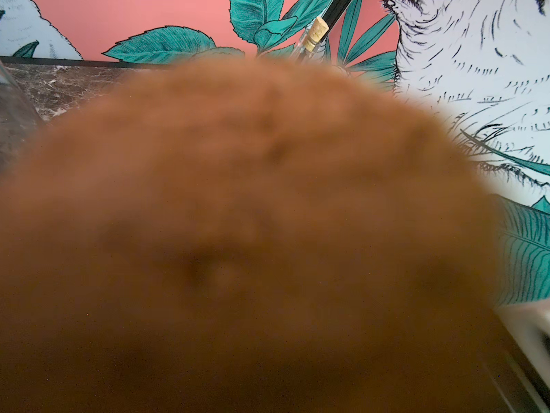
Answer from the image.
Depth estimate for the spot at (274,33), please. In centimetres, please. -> 62.1 centimetres
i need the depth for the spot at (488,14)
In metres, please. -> 0.445 metres
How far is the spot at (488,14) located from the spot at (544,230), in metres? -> 0.429 metres
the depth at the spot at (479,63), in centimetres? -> 47.5 centimetres
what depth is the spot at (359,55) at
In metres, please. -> 0.645 metres
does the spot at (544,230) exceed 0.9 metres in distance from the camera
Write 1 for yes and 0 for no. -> 0
